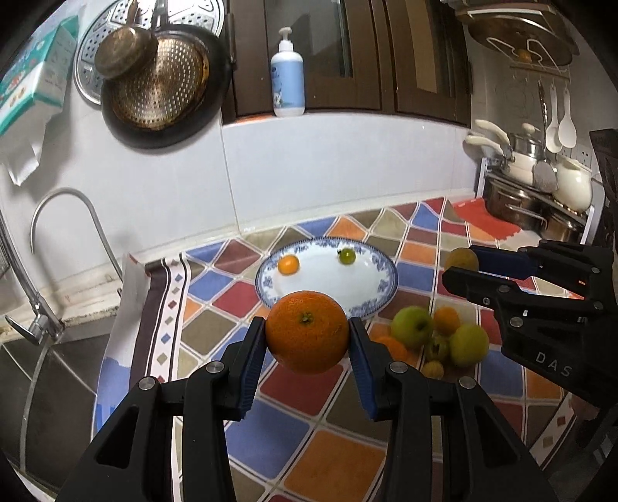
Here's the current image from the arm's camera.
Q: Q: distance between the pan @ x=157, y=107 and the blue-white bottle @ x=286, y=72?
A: Roughly 22.7 cm in a straight line.
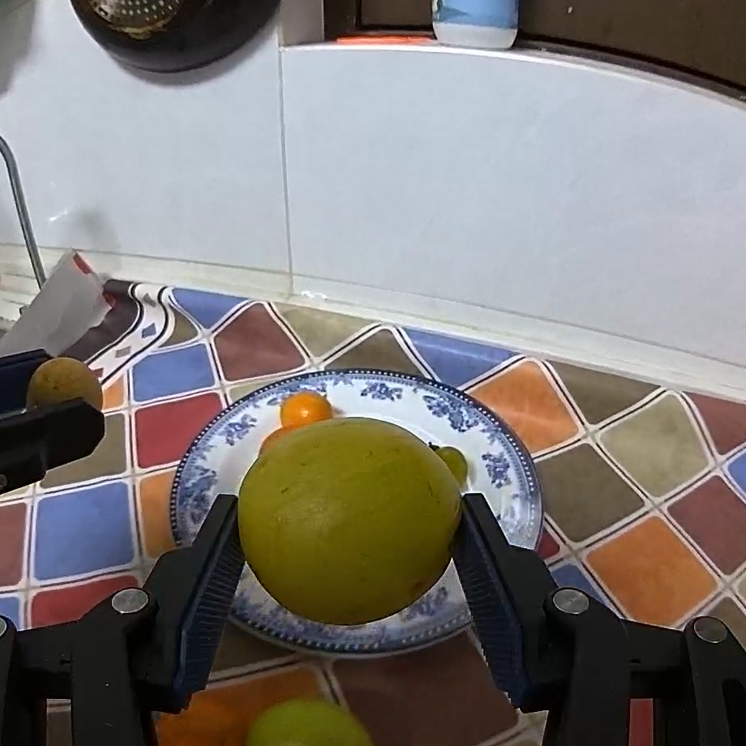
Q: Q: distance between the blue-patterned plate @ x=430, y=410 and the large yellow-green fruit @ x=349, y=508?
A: Roughly 25.8 cm in a straight line.
